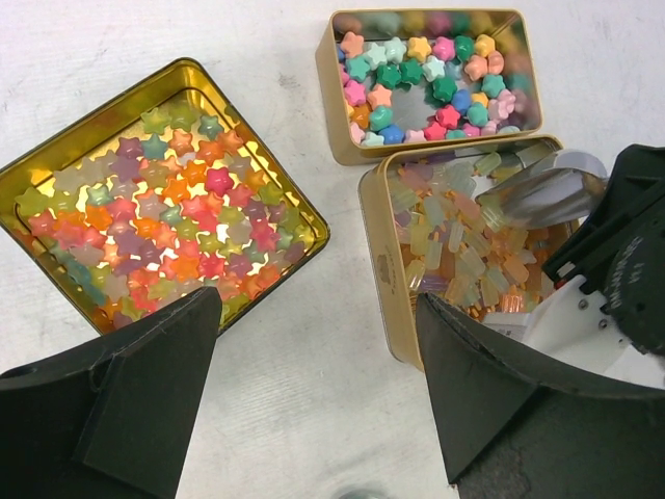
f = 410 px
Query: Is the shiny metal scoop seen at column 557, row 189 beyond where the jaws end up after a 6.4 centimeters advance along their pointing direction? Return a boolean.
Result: true
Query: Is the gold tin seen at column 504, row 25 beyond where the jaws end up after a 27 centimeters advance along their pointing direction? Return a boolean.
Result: true
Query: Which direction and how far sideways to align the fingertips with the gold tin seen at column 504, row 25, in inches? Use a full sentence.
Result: The left-right offset of the gold tin seen at column 504, row 25 with respect to the end effector is 6.6 inches to the right.
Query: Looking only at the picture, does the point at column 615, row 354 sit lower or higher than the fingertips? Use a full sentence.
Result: In the picture, the point at column 615, row 354 appears lower than the fingertips.
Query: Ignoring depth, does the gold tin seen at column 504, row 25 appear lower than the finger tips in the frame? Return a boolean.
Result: False.
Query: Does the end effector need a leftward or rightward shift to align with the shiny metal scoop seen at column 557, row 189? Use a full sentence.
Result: In the photo, the shiny metal scoop seen at column 557, row 189 is found to the right of the gripper.
